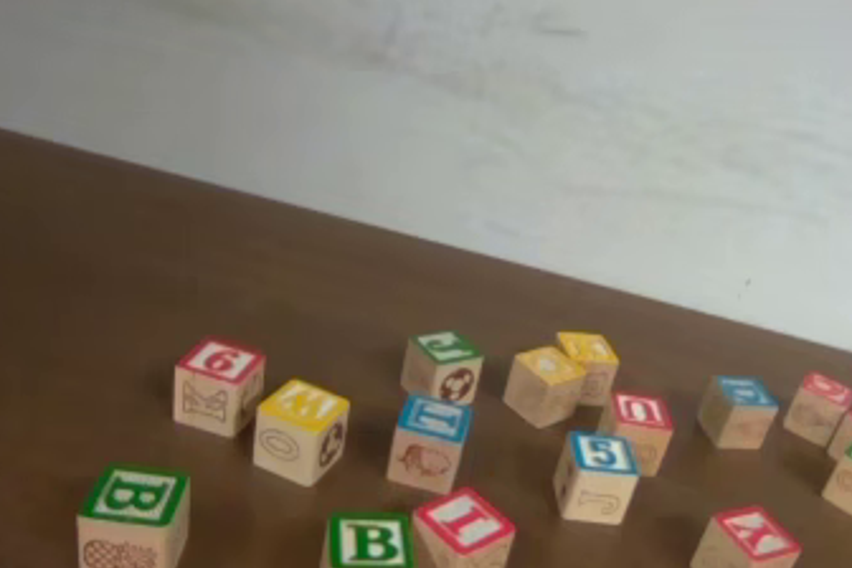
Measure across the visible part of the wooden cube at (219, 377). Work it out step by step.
True size ≈ 3.9 cm
Edges: (203, 427), (230, 345)
Size in pixels = sqrt((230 - 203)^2 + (427 - 345)^2) = 86 px
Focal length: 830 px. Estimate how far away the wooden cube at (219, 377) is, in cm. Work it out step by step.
Distance = focal length * true size / size in pixels = 830 * 3.9 / 86 = 37.6 cm
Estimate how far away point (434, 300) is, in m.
0.54
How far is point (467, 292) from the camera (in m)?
0.56
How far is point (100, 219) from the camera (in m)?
0.52
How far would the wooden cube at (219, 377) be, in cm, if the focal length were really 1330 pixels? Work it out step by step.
Distance = focal length * true size / size in pixels = 1330 * 3.9 / 86 = 60.3 cm
